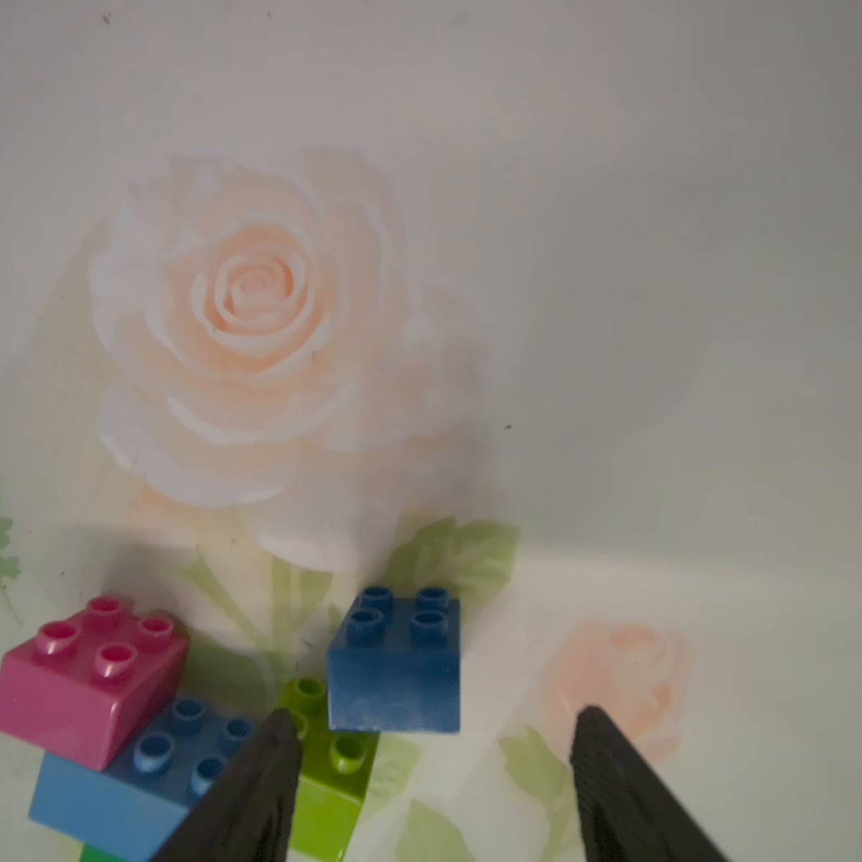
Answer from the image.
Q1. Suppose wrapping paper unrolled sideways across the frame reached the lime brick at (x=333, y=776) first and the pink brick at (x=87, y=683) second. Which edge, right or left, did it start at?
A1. Right.

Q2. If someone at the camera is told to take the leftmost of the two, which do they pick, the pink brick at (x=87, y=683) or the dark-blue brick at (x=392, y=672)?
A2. The pink brick.

